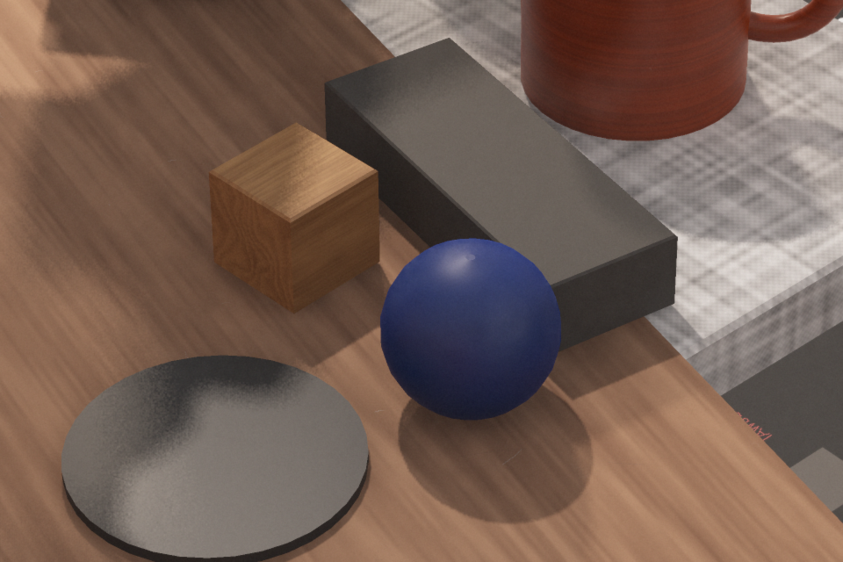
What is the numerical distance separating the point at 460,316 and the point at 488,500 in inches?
2.27

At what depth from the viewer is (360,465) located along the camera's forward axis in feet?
3.344

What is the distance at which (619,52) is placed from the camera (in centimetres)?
113.8

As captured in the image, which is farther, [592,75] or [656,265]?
[592,75]

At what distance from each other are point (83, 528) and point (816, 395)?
1.365 metres

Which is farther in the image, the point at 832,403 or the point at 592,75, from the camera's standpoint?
the point at 832,403

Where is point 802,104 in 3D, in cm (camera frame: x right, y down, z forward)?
(13.6, -6.3, 117.7)

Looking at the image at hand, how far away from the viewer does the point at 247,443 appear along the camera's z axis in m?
1.028

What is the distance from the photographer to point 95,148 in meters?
1.158

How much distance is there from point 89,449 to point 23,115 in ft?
0.620

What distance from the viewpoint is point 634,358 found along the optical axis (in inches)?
41.94

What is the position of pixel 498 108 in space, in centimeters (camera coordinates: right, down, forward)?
(2.6, -5.9, 112.5)

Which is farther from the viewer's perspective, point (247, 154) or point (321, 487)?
point (247, 154)

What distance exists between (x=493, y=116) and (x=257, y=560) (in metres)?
0.204

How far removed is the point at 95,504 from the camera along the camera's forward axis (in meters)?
1.006

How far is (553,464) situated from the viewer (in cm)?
102.5

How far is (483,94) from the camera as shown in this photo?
1.131m
